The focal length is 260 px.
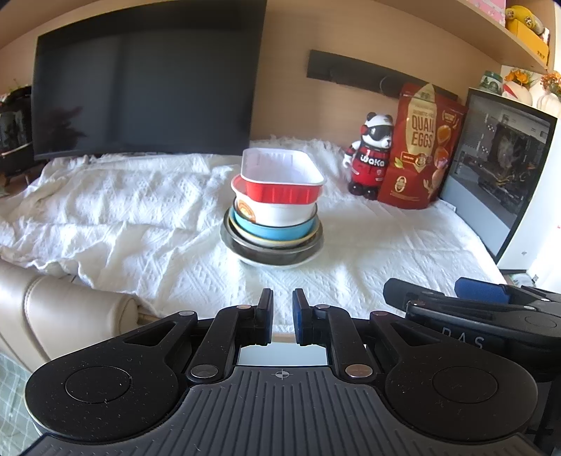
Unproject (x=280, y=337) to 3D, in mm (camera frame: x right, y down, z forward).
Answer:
(-2, 144, 339)

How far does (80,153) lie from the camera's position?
0.574 m

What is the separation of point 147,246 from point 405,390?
466 mm

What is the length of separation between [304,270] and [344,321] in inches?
14.21

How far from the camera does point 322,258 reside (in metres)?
0.480

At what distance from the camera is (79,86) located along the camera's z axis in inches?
18.51

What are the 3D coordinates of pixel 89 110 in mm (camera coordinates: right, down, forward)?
(-529, -333, 515)

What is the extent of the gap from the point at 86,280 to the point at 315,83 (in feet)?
2.342

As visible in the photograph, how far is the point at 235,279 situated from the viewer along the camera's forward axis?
0.408 metres

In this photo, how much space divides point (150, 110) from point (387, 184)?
667 millimetres

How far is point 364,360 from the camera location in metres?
0.064

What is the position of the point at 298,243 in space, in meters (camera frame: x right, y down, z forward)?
(0.026, 0.018, 0.420)

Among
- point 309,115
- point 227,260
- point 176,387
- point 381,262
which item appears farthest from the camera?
point 309,115

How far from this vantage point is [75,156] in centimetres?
58.0

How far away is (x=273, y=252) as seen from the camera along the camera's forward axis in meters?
0.412

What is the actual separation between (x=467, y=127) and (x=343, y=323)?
0.830 meters

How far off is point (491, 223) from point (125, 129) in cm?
99.4

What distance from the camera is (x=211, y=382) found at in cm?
5.6

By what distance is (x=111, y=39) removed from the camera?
0.422m

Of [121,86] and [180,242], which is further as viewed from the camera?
[121,86]

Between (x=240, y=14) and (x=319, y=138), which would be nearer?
(x=240, y=14)

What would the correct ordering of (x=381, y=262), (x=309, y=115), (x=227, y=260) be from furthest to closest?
(x=309, y=115)
(x=381, y=262)
(x=227, y=260)
